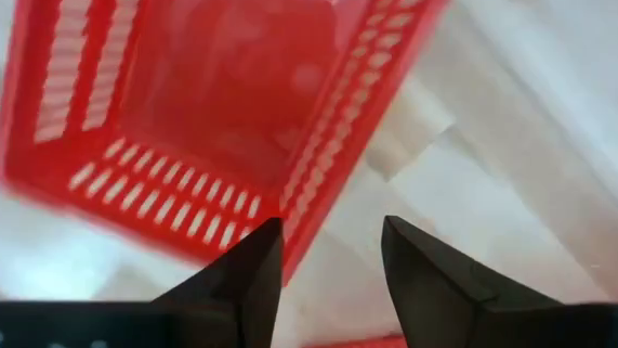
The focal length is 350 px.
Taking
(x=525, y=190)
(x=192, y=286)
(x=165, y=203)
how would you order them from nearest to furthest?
(x=192, y=286)
(x=165, y=203)
(x=525, y=190)

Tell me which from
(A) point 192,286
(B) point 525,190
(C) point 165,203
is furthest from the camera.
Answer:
(B) point 525,190

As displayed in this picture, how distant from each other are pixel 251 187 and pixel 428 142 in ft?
0.33

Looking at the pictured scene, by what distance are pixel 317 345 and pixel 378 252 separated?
85 mm

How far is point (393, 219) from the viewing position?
0.333ft

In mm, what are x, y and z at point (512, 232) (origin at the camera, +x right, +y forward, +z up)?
(124, 216, -36)

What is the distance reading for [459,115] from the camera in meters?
0.19

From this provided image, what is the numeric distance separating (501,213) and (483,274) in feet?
0.54

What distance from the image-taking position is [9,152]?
0.397ft

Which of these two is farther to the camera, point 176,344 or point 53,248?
point 53,248

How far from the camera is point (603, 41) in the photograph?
0.578ft

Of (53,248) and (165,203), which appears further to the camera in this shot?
(53,248)

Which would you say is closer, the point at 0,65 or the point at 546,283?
the point at 0,65

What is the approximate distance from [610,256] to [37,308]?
293mm

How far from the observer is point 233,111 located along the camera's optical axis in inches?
6.94

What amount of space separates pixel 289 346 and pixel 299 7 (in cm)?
21.5

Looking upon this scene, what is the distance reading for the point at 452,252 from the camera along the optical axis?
79mm

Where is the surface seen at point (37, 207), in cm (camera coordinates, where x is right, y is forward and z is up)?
(-15.9, 19.7, -2.0)

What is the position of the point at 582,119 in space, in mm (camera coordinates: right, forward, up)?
(148, 191, 29)

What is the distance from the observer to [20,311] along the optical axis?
0.03 metres

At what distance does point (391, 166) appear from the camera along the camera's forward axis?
0.645 ft

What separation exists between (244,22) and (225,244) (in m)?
0.10

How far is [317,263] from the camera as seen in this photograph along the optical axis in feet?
0.72
